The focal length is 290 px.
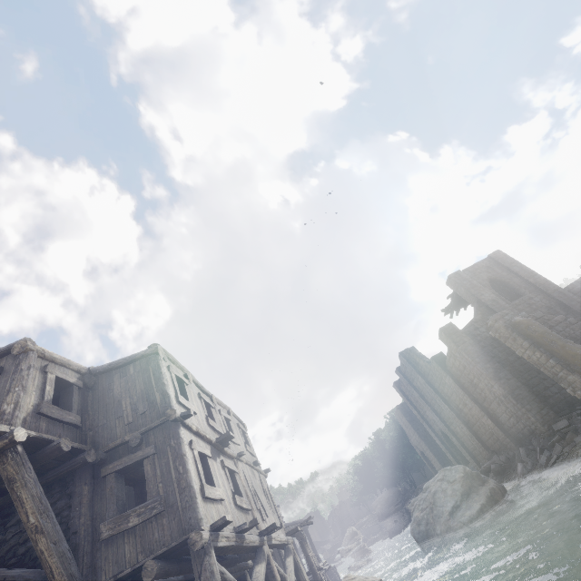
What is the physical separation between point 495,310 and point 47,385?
1124 inches

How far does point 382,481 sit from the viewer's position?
70750mm

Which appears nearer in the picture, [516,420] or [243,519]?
[243,519]

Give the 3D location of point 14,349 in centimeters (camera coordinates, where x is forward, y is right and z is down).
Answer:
(741, -705, 152)

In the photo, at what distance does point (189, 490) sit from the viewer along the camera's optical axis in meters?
6.61

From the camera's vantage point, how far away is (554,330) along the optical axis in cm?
1770

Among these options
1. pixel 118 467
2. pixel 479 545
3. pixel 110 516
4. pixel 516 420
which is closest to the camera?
pixel 110 516

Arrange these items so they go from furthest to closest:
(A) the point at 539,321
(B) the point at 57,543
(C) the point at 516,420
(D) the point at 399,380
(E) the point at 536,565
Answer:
(D) the point at 399,380 → (C) the point at 516,420 → (A) the point at 539,321 → (E) the point at 536,565 → (B) the point at 57,543

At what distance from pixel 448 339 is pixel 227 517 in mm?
22235

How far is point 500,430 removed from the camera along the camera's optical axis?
2298 centimetres

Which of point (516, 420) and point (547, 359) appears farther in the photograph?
point (516, 420)

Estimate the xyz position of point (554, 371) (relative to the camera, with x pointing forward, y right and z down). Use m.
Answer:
(16.48, 14.96, 4.61)

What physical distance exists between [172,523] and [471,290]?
2750 centimetres

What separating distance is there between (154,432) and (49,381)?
303 cm

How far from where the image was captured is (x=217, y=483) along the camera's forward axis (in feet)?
27.6

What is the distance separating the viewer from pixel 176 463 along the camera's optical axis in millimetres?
7031

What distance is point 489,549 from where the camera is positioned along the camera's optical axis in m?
14.2

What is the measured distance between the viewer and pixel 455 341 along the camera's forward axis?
23.1 meters

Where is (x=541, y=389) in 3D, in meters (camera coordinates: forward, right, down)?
(20.00, 17.28, 6.84)

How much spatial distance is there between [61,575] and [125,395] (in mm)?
3883

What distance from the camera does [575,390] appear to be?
15875 mm

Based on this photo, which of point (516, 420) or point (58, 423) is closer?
point (58, 423)

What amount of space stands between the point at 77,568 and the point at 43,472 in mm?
2429
